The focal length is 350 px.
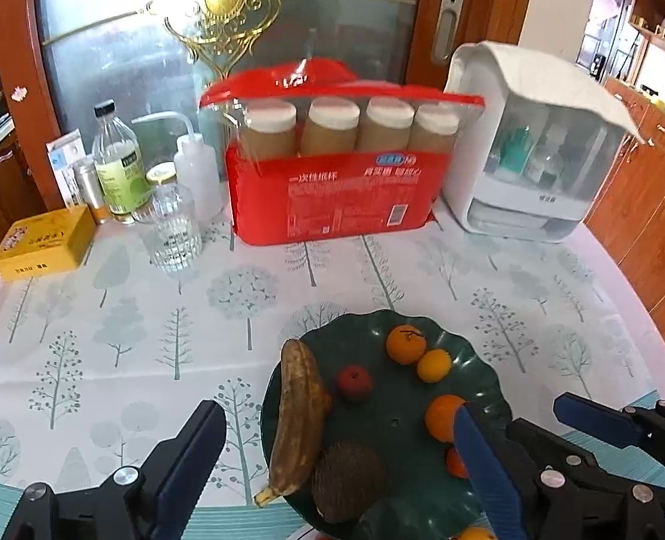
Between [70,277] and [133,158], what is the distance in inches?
7.76

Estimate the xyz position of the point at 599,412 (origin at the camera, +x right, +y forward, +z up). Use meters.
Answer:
(0.143, 0.133, -0.070)

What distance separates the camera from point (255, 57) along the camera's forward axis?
469 mm

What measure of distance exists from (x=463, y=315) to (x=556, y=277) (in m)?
0.216

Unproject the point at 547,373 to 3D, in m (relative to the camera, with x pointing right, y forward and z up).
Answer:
(0.269, 0.359, -0.120)

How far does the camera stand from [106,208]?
47.9 cm

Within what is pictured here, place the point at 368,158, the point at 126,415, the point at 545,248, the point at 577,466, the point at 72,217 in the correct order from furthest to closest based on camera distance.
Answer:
the point at 545,248, the point at 72,217, the point at 368,158, the point at 126,415, the point at 577,466

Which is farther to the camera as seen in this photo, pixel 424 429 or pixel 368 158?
pixel 368 158

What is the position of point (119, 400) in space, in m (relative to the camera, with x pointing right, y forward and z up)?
(-0.225, 0.297, -0.129)

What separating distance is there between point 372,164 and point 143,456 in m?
0.398

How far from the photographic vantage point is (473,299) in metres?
0.432

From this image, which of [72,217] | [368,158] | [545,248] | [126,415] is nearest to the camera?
[126,415]

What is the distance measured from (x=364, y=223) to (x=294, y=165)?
0.146 m

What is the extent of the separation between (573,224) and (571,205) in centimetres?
6.3

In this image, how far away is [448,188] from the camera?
542mm

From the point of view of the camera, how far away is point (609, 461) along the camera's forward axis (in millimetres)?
274

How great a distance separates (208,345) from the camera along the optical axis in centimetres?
35.6

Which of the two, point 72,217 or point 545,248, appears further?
point 545,248

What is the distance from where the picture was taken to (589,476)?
0.086 metres

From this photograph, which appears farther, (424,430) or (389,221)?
(389,221)

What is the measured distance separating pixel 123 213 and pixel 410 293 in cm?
44.3

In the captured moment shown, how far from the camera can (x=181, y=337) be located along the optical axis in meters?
0.359

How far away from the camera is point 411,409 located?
315 mm
